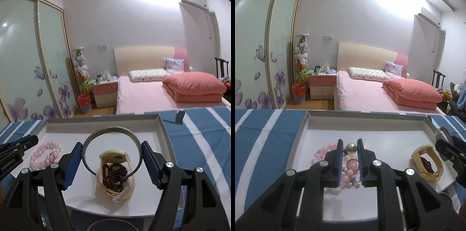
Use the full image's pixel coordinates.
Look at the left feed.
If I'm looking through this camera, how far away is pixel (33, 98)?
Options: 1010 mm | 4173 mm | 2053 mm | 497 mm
1010 mm
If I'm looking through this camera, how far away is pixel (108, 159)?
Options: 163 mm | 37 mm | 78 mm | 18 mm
163 mm
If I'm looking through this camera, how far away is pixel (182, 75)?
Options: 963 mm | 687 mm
963 mm
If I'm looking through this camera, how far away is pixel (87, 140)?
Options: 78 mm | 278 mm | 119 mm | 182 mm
119 mm
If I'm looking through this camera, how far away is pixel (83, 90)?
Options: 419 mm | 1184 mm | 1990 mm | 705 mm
1990 mm
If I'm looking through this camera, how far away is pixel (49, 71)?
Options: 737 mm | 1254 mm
1254 mm
